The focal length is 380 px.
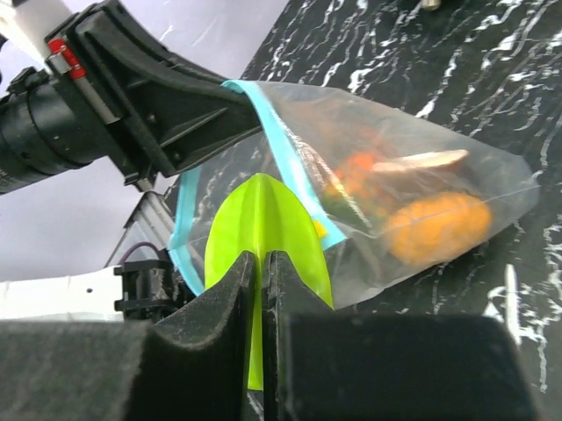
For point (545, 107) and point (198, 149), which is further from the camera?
point (545, 107)

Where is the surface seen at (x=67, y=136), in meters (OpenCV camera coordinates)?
(-0.129, -0.045, 0.229)

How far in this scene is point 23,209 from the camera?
2.156 feet

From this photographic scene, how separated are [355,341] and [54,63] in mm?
217

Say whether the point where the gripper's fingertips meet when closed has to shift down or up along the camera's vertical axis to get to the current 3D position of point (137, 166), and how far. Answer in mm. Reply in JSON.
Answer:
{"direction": "up", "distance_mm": 46}

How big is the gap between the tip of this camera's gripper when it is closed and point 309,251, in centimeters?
2.6

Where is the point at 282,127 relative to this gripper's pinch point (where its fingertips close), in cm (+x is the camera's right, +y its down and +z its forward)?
(0.8, -6.7, 7.2)

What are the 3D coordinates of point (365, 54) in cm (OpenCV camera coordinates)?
(12.2, -22.4, 54.8)

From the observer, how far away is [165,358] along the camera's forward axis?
0.041 m

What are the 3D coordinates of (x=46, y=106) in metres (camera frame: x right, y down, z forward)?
(-0.138, -0.061, 0.222)

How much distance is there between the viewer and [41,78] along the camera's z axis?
226mm

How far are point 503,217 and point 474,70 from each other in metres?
0.195

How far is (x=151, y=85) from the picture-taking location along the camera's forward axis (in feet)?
0.729

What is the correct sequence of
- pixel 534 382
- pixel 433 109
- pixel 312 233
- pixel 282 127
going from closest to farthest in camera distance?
pixel 534 382 < pixel 312 233 < pixel 282 127 < pixel 433 109

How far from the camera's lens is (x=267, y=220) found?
0.160 m

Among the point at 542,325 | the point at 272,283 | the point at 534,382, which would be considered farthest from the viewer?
the point at 542,325

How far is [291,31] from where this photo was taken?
67.0 cm

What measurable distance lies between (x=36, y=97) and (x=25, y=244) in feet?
1.911

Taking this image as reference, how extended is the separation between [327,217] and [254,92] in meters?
0.092

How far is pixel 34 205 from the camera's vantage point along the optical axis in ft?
2.184

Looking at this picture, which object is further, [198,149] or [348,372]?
[198,149]

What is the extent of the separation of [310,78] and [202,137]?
400mm

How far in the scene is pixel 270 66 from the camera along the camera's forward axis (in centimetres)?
67.8

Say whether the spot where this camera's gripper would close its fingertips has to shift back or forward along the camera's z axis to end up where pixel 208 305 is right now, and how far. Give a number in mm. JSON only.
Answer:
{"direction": "back", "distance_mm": 61}

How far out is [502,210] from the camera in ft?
1.121

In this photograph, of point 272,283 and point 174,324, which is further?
point 272,283

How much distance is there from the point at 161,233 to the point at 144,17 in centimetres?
37.2
